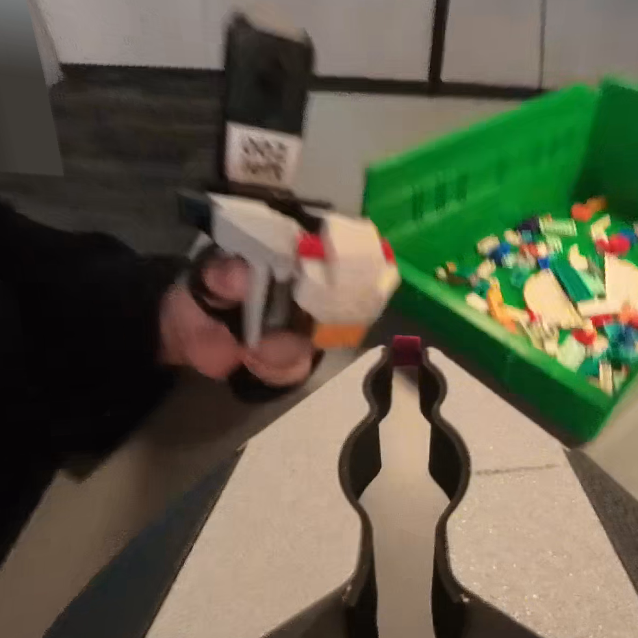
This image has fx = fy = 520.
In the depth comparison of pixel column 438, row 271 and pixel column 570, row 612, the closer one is pixel column 570, row 612.
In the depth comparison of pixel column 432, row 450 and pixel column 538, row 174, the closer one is pixel column 432, row 450.
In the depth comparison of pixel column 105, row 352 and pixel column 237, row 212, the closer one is pixel column 237, row 212.
